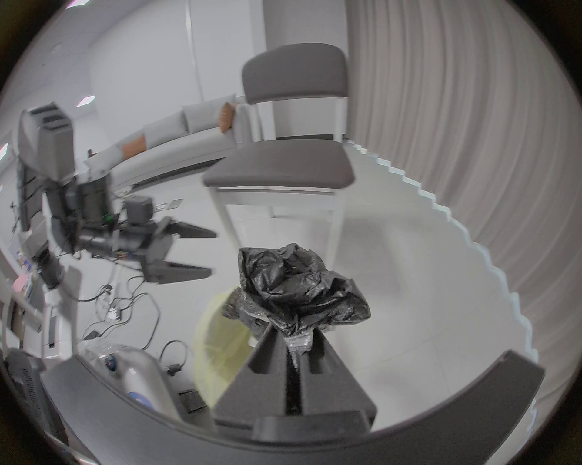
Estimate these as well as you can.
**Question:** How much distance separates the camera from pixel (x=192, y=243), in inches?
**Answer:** Approximately 32.0 in.

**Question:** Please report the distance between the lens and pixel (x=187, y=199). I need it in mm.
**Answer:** Roughly 1197 mm.

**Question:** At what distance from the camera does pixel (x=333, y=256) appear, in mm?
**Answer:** The camera is 481 mm from pixel (x=333, y=256).

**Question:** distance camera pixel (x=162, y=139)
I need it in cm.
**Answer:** 151.9 cm from the camera.

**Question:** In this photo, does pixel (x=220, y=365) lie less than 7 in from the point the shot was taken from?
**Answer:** No

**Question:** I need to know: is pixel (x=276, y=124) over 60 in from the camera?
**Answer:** Yes

